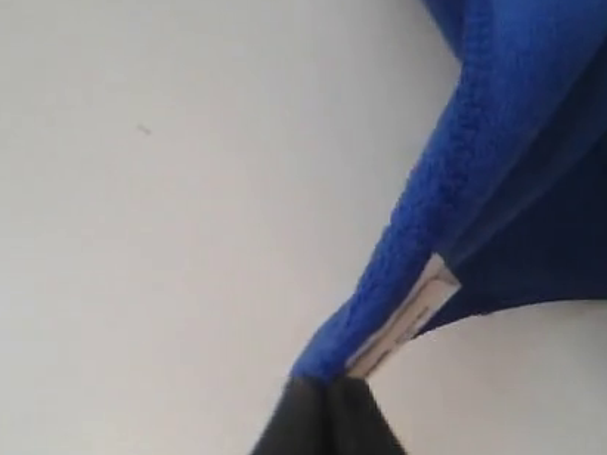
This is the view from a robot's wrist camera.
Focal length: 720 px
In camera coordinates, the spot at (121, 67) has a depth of 11.8 inches.
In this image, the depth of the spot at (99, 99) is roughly 11.7 inches.
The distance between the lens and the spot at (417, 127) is 11.0 inches.
